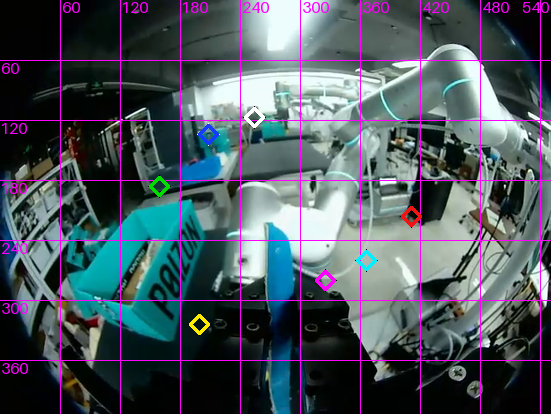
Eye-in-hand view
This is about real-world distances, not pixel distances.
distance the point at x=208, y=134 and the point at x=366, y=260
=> 1.90 m
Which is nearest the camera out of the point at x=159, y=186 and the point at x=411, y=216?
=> The point at x=159, y=186
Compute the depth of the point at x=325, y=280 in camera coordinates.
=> 1.23 m
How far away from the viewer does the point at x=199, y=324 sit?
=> 0.34 m
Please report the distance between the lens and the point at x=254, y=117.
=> 4.20 m
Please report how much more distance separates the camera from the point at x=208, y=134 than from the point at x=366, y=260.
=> 0.29 m
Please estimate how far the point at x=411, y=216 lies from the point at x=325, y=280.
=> 1.35 m
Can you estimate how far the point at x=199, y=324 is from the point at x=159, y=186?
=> 1.42 m
